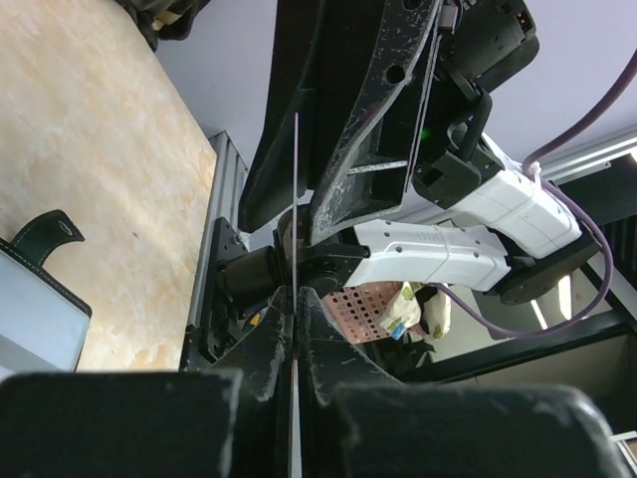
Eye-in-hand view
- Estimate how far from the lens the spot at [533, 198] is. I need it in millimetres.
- about 405 millimetres
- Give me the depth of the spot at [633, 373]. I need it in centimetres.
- about 424.7 centimetres
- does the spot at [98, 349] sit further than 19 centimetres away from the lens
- yes
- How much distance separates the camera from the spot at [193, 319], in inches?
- about 15.4 inches
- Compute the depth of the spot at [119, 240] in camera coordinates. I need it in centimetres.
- about 32.5 centimetres
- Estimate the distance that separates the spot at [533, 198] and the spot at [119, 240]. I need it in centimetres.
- about 36.3 centimetres
